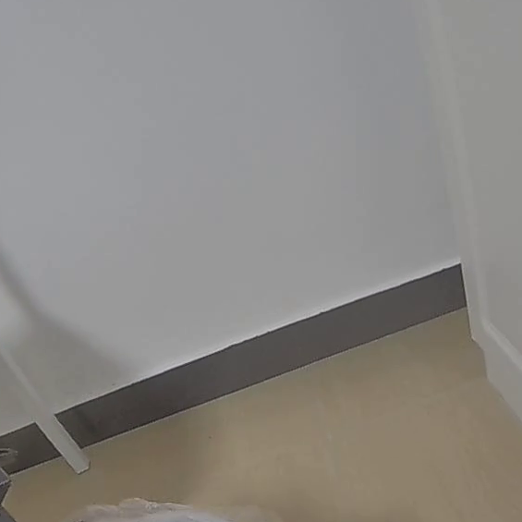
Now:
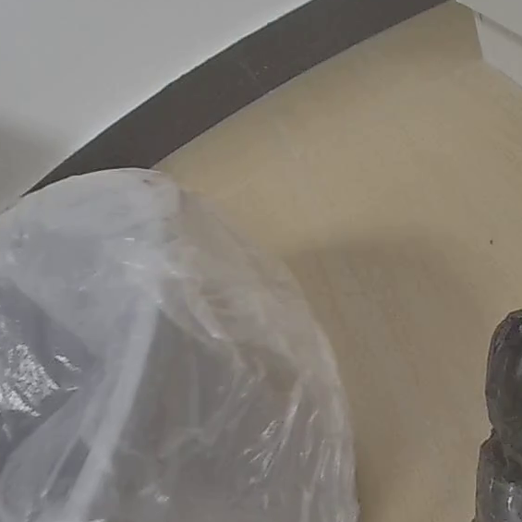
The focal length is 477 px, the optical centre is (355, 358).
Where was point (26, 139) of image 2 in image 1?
[106, 359]
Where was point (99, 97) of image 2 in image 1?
[173, 341]
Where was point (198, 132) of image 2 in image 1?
[247, 384]
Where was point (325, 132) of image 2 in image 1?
[355, 420]
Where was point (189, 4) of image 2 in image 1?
[262, 287]
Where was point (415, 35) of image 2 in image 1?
[435, 338]
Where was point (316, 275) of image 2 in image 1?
out of view
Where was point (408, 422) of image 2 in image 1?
out of view
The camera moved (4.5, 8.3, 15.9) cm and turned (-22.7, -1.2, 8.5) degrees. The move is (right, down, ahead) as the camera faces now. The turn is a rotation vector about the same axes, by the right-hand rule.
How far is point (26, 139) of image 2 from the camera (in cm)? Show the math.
Match in image 1: (106, 359)
Lens distortion: too large to triangulate
Depth by eye ≈ 58.4 cm
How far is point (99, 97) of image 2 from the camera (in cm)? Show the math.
Match in image 1: (173, 341)
Lens distortion: too large to triangulate
Depth by eye ≈ 58.4 cm
